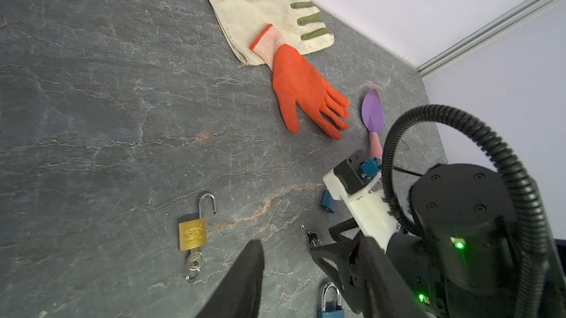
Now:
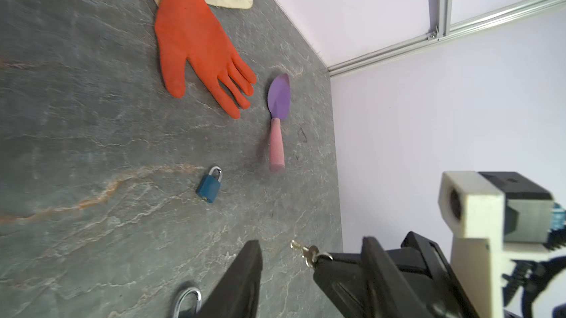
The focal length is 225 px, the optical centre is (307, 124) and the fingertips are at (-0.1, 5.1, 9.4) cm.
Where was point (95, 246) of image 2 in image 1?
[266, 244]
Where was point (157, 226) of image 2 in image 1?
[299, 231]
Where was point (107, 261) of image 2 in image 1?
[274, 256]
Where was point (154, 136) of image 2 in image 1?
[286, 164]
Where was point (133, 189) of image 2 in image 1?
[280, 204]
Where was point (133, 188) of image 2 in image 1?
[280, 203]
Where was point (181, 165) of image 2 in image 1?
[306, 183]
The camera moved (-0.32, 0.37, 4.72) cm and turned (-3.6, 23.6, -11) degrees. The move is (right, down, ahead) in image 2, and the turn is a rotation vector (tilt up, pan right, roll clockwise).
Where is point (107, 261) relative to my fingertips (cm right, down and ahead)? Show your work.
In image 1: (274, 256)
Lens distortion: small, but non-square pixels can throw off triangulation
Estimated depth ≈ 19.1 cm
Right of the camera ≈ -17.1 cm
Down from the camera ≈ 10.9 cm
From the fingertips = (right, down, depth) - fingertips = (-17.1, 10.9, 19.1) - (-0.1, 5.1, 9.4) = (-17.0, 5.8, 9.7) cm
Is that point where the fingertips would close? no
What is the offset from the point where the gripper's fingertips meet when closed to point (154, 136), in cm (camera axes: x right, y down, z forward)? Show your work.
In image 1: (286, 164)
Lens distortion: small
Corrected for the turn = (286, 164) rotated by (3.6, -23.6, 11) degrees = (177, 139)
Parallax in x = 177 - 154 = 23 px
Pixels from centre = 177 - 307 = -130 px
Depth = (focal length × move right - pixels from centre × move ahead) / parallax = (225 × (-0.32) - (-130) × 4.72) / 23 = (-72 - (-613.6)) / 23 = 541.6 / 23 = 23.5 cm
Right of the camera = (x - centre x) × depth / focal length = (154 - 307) × 23.5 / 225 = -16.0 cm
Down from the camera = (y - centre y) × depth / focal length = (136 - 124) × 23.5 / 225 = 1.3 cm
From the fingertips = (right, down, depth) - fingertips = (-16.0, 1.3, 23.5) - (-0.1, 5.1, 9.4) = (-15.9, -3.8, 14.1) cm
Is that point where the fingertips would close? no
